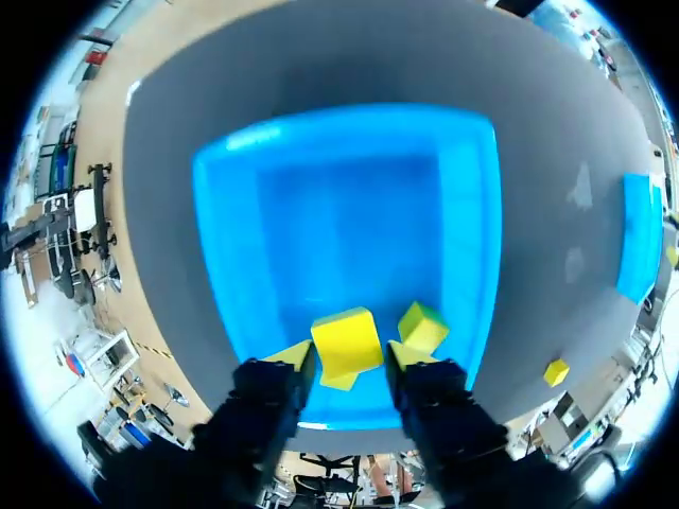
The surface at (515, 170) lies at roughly 5.9 inches from the camera.
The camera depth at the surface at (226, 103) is 5.6 inches.
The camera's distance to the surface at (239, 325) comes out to 5.2 inches.
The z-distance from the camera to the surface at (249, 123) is 5.9 inches.
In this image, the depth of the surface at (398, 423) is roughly 5.8 inches.
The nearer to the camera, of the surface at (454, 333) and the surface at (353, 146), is the surface at (353, 146).
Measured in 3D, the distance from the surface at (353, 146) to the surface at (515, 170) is 5.9 inches.
